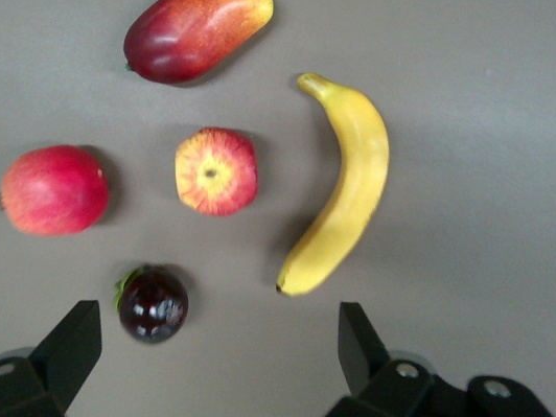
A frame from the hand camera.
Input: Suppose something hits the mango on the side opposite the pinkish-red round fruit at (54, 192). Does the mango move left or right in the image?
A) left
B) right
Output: A)
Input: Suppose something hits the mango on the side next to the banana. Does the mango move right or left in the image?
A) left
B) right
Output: A)
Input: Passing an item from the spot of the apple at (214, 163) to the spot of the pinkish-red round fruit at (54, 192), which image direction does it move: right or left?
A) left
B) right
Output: A)
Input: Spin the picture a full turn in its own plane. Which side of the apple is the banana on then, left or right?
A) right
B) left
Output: A)
